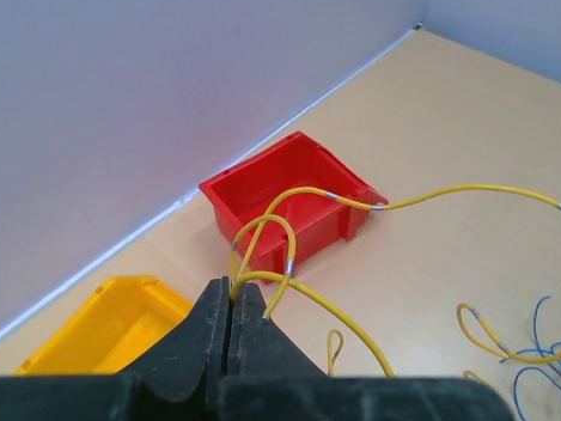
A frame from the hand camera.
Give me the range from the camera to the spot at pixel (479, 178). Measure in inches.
approx. 24.0 in

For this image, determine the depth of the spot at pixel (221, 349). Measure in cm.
approx. 8.9 cm

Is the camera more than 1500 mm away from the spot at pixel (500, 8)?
no

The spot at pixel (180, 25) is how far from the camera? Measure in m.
approx. 0.470 m

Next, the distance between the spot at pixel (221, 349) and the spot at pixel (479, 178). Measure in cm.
approx. 58.7 cm

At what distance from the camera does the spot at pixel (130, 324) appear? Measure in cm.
approx. 47.7 cm

